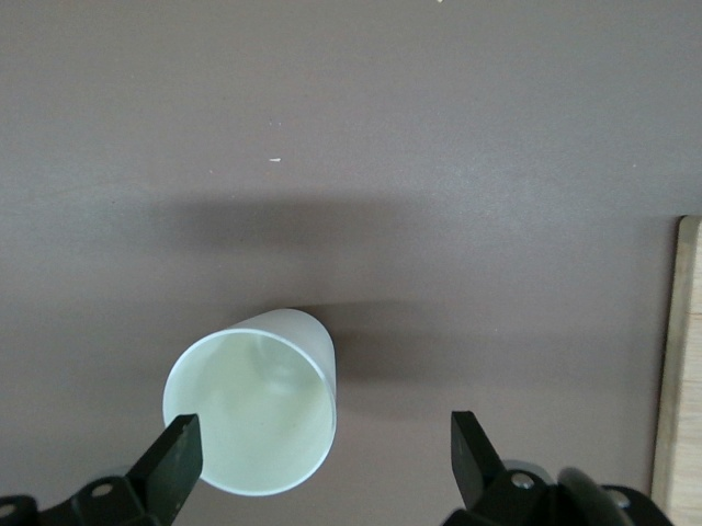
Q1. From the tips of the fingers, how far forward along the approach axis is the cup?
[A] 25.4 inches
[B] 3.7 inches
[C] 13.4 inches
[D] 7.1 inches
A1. B

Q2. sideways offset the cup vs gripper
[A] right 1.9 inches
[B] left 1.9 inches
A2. B

